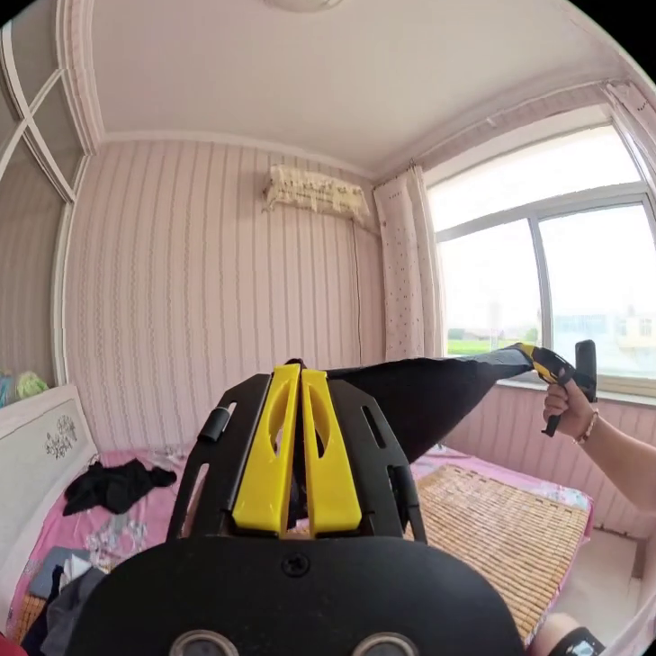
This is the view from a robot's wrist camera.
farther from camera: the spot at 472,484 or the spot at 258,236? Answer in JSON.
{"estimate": "spot at 258,236"}
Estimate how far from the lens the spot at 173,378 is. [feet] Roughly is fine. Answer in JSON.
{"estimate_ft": 6}
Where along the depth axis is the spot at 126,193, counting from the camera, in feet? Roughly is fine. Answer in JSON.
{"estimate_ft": 5}
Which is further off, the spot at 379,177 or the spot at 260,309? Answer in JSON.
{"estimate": "spot at 379,177"}
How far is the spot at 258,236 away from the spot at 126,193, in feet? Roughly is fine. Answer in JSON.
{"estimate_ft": 4}
